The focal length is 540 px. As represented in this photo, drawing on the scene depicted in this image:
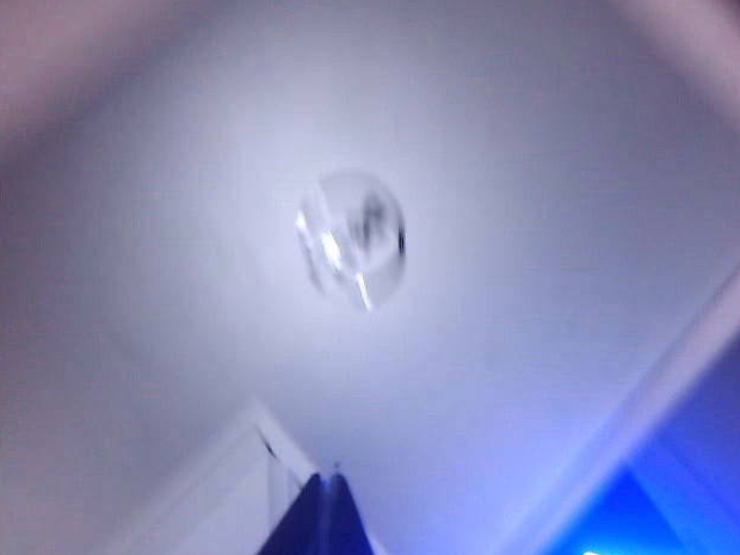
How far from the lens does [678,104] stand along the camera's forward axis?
0.767 feet

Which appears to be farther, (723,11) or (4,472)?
(723,11)

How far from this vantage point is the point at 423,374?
0.20 metres

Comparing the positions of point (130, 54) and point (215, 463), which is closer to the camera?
point (215, 463)

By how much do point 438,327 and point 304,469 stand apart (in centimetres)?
7.1

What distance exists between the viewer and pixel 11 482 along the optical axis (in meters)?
0.18

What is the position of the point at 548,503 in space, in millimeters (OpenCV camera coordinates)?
(65, 83, 198)

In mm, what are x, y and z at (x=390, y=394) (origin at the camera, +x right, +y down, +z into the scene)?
(8, 43, 200)

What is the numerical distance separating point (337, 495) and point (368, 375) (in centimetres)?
11.1

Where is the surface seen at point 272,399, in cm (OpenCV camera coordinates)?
(-3.5, 4.4, 19.6)

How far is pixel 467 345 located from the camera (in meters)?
0.21

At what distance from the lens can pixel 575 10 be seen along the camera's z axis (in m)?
0.23

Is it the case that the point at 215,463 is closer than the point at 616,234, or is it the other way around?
the point at 215,463

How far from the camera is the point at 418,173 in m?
0.22

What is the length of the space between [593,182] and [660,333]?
0.07 m

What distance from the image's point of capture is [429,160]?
217 millimetres

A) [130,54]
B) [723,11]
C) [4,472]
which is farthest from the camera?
[723,11]

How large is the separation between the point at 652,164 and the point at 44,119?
9.53 inches

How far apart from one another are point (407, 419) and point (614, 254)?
0.11 meters

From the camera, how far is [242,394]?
0.20m

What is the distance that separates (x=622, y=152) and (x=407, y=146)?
0.300ft

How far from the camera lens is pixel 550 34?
0.23 meters

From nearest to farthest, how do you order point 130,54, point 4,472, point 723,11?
point 4,472 → point 130,54 → point 723,11
